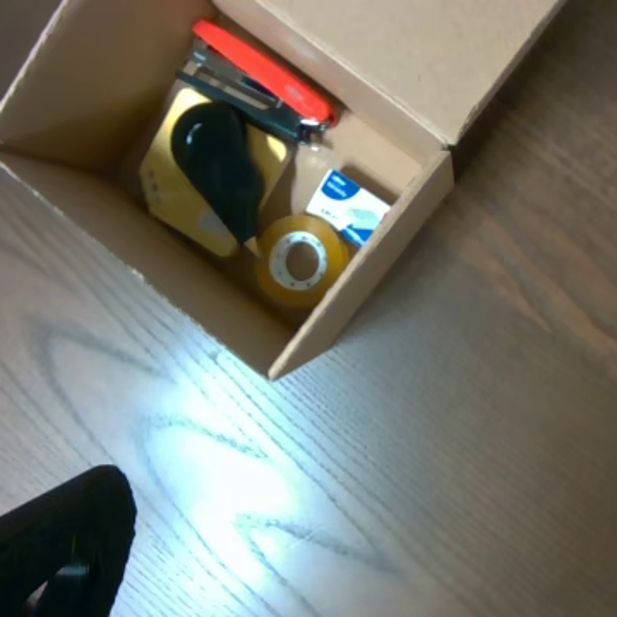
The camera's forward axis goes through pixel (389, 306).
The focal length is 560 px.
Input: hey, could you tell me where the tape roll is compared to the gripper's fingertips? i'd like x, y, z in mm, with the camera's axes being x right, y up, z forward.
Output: (-55, 79, 240)
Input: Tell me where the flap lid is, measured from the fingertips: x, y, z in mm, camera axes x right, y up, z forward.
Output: (19, 143, 141)
